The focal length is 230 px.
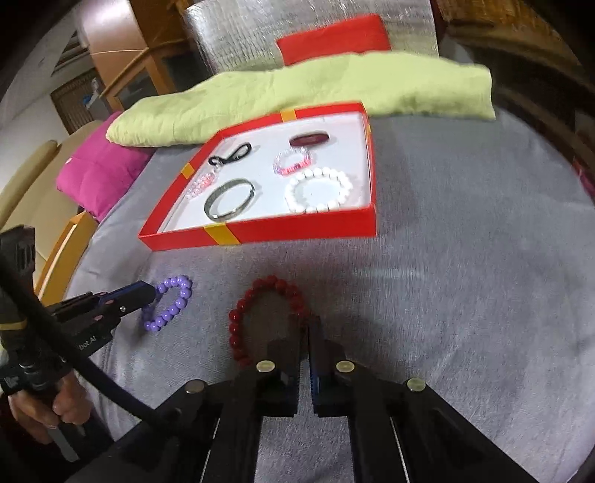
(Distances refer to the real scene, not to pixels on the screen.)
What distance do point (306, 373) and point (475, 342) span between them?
10.6 centimetres

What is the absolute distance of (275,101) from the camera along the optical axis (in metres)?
0.336

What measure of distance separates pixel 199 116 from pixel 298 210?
356 mm

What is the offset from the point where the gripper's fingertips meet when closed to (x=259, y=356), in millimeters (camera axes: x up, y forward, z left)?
(-24, 6, 28)

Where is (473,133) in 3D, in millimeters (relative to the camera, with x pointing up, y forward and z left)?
(197, 233, -263)

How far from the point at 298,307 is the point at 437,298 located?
0.091 m

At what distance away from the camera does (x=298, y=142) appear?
0.859ft

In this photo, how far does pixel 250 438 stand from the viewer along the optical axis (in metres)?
0.047

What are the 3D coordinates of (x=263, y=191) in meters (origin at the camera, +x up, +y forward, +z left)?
(0.074, 0.233, 0.040)

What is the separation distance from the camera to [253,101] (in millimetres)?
342

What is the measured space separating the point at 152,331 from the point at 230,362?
0.096 meters

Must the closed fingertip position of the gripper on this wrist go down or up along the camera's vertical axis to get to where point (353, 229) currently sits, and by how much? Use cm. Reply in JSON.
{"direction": "up", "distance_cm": 6.0}

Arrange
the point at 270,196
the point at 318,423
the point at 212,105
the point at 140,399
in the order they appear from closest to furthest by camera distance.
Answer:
the point at 318,423 < the point at 140,399 < the point at 270,196 < the point at 212,105

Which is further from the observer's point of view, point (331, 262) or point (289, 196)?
point (289, 196)

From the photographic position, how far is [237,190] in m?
0.249

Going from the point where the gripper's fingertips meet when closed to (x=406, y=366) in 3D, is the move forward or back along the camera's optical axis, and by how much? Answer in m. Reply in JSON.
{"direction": "back", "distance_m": 0.020}

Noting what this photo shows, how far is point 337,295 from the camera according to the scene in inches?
5.78

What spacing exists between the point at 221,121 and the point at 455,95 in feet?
1.400

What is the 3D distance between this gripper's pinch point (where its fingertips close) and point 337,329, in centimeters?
2.1

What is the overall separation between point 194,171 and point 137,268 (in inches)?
6.96

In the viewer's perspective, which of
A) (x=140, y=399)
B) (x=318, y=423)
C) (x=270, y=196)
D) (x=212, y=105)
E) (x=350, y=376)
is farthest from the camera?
(x=212, y=105)

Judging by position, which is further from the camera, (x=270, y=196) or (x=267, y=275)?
(x=270, y=196)

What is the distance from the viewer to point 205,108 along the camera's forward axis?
35.0cm

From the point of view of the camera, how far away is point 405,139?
0.805 ft

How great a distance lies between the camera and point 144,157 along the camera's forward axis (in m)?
0.469

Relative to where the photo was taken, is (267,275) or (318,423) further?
(267,275)

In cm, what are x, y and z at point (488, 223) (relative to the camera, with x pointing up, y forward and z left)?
(3.3, 14.6, -16.1)
